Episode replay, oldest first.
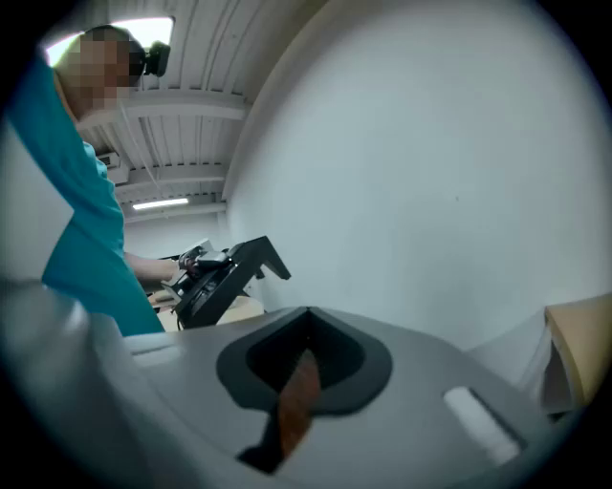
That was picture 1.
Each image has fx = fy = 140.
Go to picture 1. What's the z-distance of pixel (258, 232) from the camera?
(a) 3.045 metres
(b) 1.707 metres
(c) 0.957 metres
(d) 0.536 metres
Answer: (b)
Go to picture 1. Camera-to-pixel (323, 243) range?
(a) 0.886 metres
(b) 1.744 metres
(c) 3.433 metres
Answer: (a)
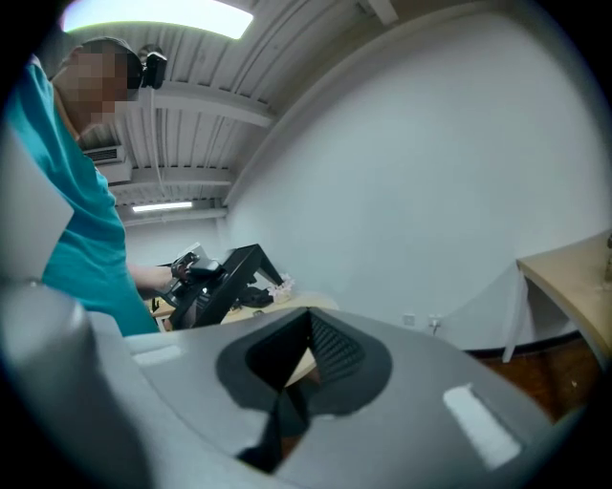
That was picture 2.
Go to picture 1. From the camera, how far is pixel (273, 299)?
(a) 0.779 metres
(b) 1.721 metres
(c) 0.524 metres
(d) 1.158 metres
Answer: (b)
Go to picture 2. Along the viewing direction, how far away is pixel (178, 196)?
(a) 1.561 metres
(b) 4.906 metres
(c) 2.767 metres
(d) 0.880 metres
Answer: (c)
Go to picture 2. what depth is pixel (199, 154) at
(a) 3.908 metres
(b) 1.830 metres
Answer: (b)
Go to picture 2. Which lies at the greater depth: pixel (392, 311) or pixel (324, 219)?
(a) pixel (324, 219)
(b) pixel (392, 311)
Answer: (a)
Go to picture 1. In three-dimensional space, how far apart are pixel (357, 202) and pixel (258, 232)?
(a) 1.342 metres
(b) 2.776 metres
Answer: (a)
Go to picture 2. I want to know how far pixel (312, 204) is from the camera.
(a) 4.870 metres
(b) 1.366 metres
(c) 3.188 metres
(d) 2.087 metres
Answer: (b)
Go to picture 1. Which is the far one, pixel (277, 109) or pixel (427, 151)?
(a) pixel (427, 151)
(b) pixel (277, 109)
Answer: (b)
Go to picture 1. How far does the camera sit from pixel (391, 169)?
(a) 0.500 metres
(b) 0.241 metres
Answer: (a)
